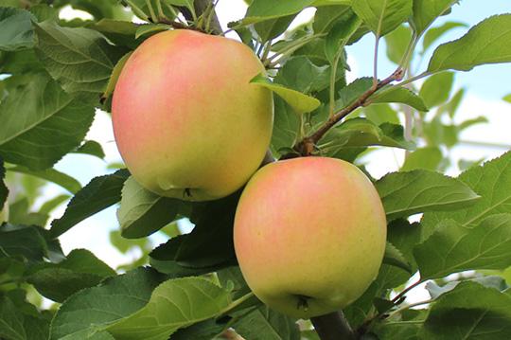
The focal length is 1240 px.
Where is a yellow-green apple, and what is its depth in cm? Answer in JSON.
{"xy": [191, 115], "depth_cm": 56.1}
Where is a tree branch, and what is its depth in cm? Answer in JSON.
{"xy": [340, 115], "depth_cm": 59.6}
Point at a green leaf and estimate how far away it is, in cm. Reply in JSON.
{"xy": [422, 193], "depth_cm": 61.7}
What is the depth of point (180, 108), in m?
0.561
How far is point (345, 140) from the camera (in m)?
0.611
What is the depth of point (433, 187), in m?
0.610
